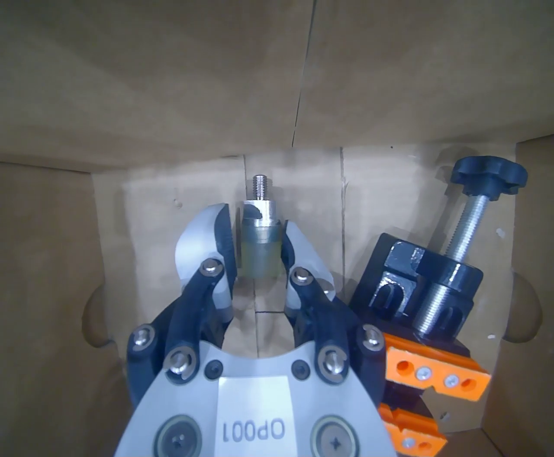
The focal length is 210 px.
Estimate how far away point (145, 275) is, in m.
0.15
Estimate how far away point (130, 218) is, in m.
0.15
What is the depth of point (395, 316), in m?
0.12
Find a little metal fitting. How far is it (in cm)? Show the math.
Location: (260, 227)
Edge pixels: (261, 175), (261, 278)
Size in the image = 278 − 175 = 103 px
Actual size ≈ 6.1 cm
Depth = focal length × actual size / size in the image = 210 × 6.1 / 103 = 12.4 cm
